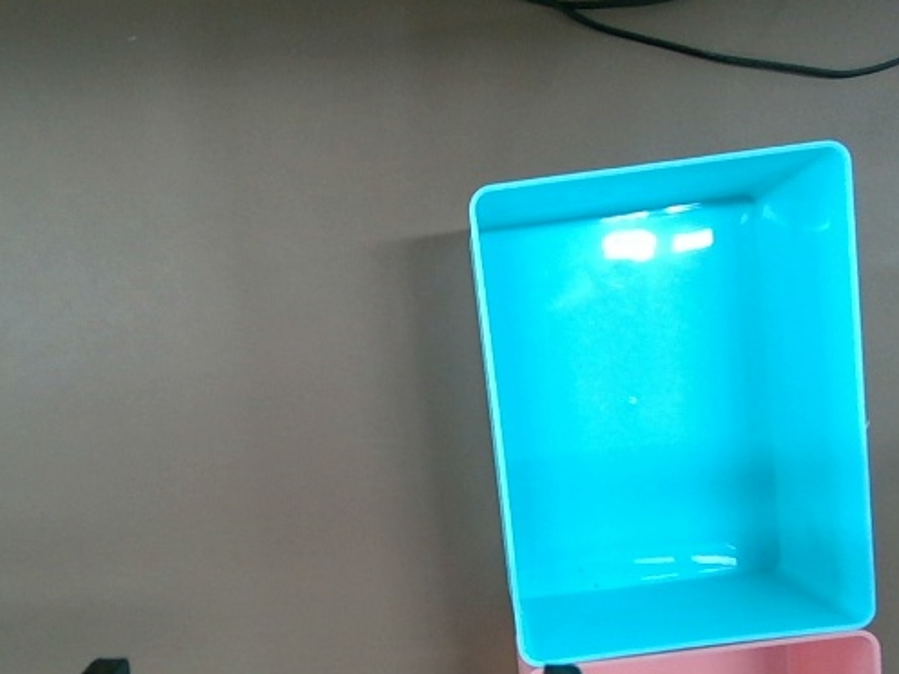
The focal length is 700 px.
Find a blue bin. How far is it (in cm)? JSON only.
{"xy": [667, 305], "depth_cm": 54.1}
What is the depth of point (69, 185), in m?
0.542
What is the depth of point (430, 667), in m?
0.574
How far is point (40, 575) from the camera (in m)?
0.573
